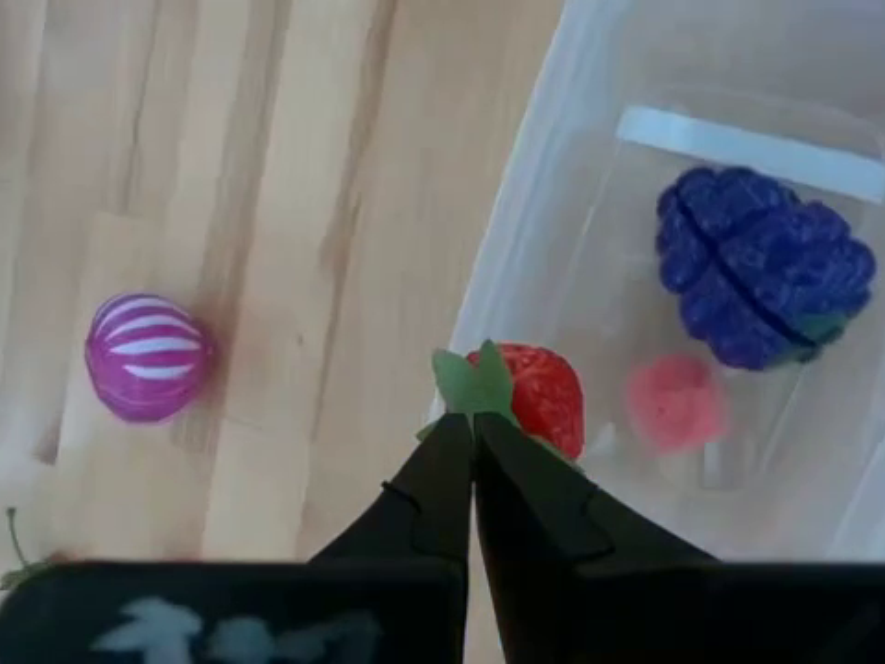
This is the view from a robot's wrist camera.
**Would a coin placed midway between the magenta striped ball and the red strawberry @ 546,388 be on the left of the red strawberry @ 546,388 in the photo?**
Yes

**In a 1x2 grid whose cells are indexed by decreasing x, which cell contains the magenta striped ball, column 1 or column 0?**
Column 1

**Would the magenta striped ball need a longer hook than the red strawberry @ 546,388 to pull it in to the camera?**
Yes

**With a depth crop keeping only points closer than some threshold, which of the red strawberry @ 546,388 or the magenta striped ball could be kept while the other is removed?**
The red strawberry

